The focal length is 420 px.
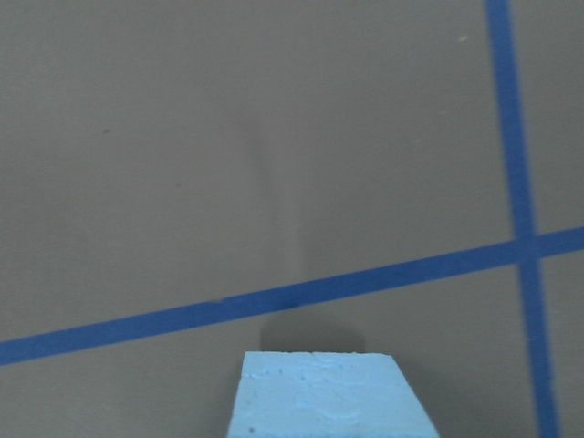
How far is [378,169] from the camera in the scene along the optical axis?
0.185 meters

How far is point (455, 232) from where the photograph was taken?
0.185 meters

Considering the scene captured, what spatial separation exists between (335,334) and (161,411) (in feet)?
0.272

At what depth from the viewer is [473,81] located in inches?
7.29

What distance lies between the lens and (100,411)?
0.604 feet

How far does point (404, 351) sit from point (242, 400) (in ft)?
0.267

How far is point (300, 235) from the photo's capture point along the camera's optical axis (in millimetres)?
185

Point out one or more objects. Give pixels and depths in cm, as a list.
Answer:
- gripped blue block (323, 396): 14.1 cm

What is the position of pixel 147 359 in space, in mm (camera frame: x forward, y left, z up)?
(184, 63, -60)

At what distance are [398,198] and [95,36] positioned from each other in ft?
0.477

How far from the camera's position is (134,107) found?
0.178 metres

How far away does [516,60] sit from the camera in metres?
0.185

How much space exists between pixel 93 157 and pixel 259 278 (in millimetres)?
87

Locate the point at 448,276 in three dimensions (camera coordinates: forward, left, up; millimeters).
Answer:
(185, -68, -24)

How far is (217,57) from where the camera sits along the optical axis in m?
0.179
